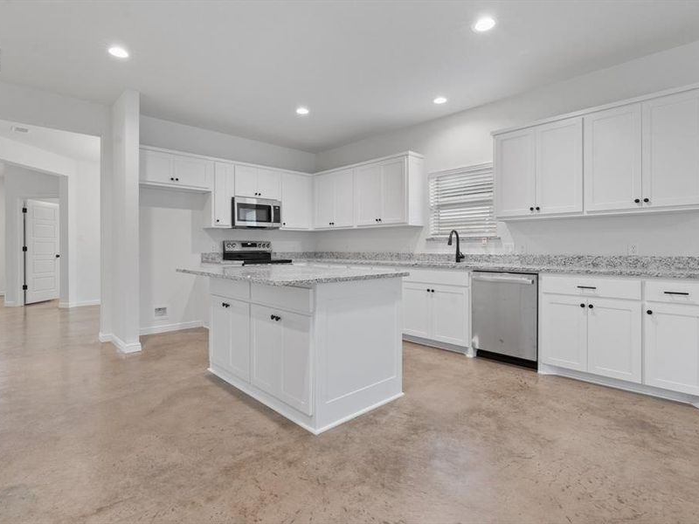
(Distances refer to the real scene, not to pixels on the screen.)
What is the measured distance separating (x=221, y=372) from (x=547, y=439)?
2516 millimetres

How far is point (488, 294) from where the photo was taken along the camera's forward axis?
3736 millimetres

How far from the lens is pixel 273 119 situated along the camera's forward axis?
16.2ft

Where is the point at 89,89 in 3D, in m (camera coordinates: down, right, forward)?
(-1.85, -2.79, 3.94)

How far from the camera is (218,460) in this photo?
2.00 metres

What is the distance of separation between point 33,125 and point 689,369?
6.40 metres

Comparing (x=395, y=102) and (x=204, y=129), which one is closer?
(x=395, y=102)

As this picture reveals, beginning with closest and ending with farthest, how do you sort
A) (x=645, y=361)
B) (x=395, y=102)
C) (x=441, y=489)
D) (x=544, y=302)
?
(x=441, y=489) → (x=645, y=361) → (x=544, y=302) → (x=395, y=102)

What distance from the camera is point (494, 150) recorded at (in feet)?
13.1

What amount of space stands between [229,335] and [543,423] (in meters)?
2.39

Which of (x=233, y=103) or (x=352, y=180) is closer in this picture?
(x=233, y=103)

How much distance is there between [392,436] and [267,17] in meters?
3.04

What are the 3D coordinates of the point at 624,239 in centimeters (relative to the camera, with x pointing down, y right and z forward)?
(-20, 251, 341)

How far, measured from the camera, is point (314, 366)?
7.43ft

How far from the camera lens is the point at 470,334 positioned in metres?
3.91

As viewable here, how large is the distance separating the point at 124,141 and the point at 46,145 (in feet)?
12.0

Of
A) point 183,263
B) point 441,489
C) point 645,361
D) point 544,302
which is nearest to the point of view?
point 441,489

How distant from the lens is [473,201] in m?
4.50

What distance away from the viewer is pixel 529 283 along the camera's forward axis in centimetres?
343

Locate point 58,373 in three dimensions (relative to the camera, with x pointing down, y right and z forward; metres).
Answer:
(1.02, -2.66, 3.36)

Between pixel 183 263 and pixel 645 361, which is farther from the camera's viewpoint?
pixel 183 263

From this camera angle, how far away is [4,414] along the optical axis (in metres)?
2.52

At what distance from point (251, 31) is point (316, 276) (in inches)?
81.9
